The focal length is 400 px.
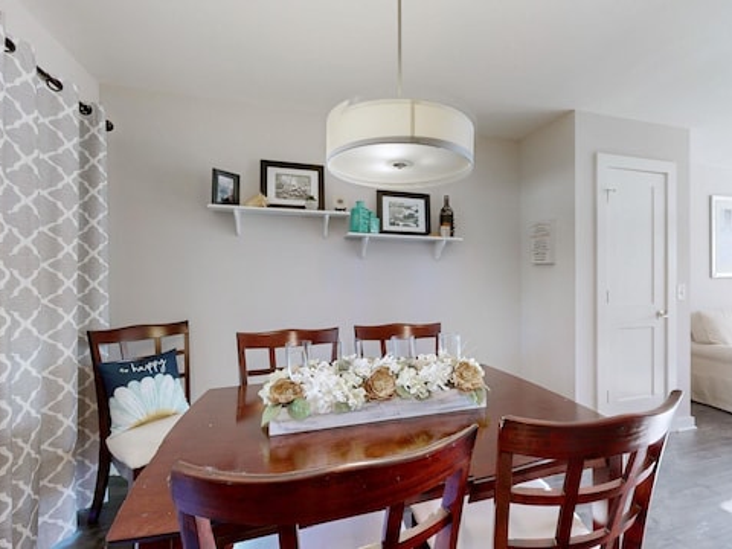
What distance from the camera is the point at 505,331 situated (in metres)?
3.32

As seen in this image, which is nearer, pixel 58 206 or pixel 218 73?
pixel 58 206

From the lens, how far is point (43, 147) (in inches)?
75.7

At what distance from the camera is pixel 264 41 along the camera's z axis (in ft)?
6.99

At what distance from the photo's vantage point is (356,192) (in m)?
3.05

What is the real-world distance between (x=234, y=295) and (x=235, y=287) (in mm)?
53

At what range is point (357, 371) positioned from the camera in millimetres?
1450

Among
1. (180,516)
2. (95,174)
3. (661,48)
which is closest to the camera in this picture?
(180,516)

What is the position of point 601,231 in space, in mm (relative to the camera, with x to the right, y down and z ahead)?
(1731, -318, 2791)

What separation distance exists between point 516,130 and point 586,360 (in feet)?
6.14

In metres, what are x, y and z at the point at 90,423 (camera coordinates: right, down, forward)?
(-1.48, 0.81, 2.35)

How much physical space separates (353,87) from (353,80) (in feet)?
0.30

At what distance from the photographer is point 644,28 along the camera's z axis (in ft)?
5.96

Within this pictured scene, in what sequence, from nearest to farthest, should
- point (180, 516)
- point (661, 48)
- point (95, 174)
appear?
point (180, 516), point (661, 48), point (95, 174)

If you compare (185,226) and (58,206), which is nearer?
(58,206)

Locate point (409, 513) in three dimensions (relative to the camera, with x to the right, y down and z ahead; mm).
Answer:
(195, 1026, 1722)

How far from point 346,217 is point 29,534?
225 centimetres

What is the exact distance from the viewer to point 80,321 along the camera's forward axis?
2.32 meters

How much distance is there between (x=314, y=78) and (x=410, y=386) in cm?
198

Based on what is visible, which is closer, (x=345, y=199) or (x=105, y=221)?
(x=105, y=221)

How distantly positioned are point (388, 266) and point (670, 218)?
2223 mm

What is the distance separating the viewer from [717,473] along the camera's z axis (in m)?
2.28

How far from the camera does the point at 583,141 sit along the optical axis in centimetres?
277
